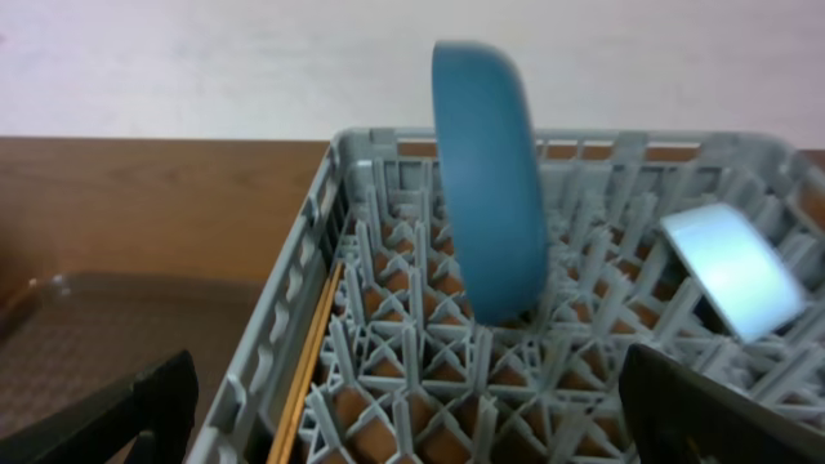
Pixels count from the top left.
Measured at the fingertips, my distance to the blue plate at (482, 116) is 0.162 metres.
